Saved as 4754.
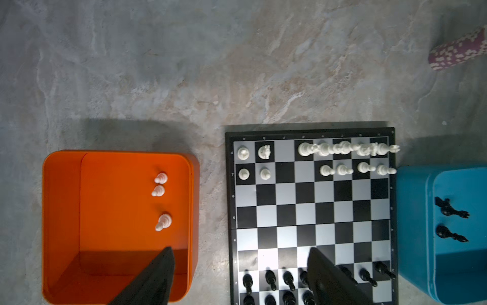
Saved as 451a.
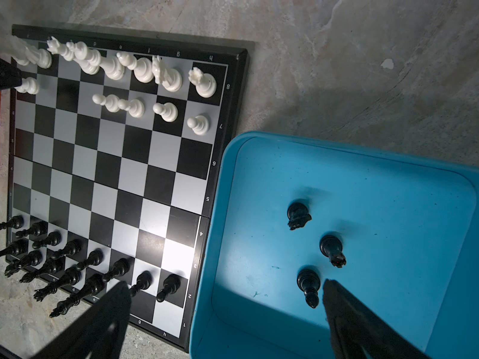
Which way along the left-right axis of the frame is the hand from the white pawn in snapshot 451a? right
